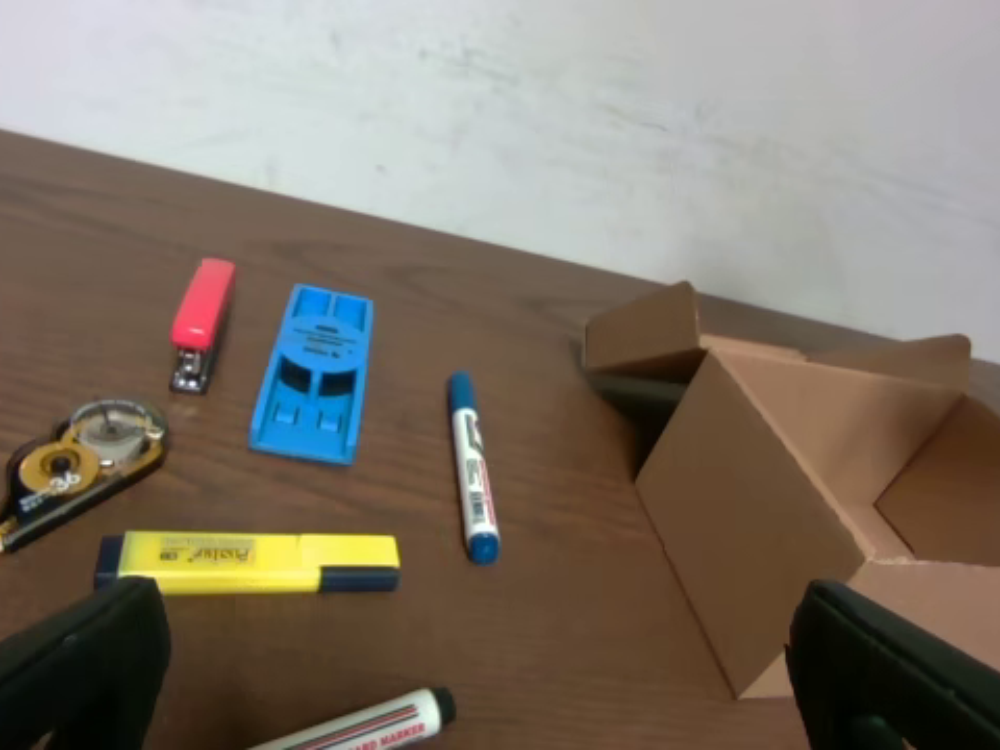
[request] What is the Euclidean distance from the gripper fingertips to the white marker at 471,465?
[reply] 257 mm.
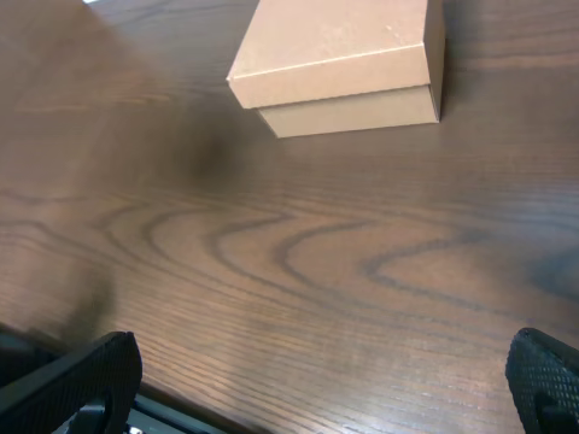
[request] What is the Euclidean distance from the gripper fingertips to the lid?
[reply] 318 mm.
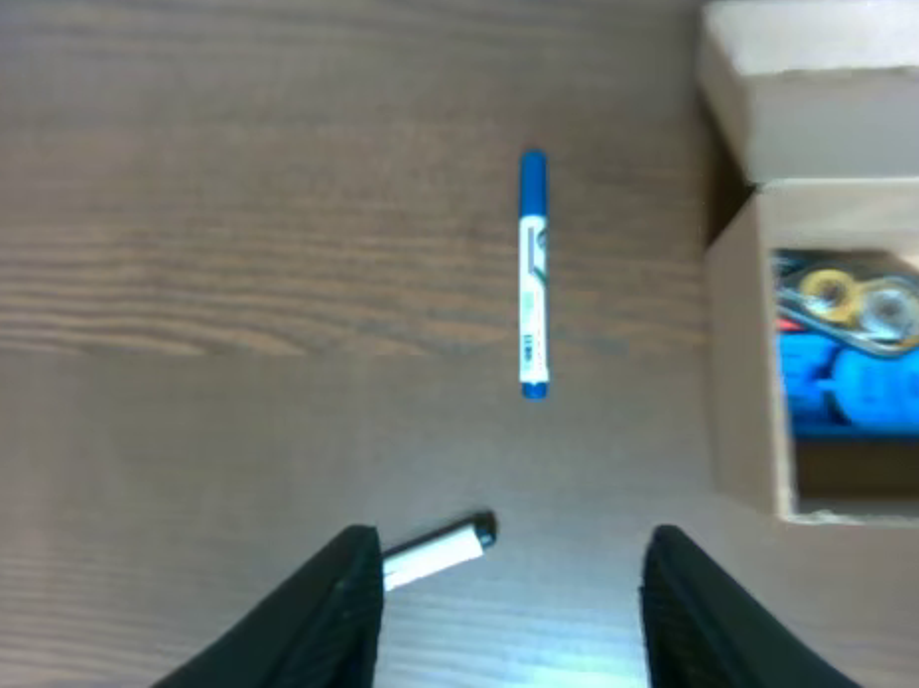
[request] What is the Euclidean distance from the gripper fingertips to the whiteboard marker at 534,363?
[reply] 253 mm.
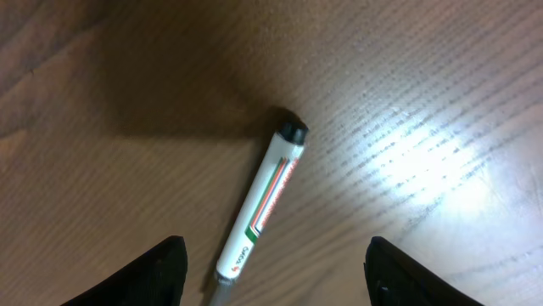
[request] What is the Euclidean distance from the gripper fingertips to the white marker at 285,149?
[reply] 49 mm.
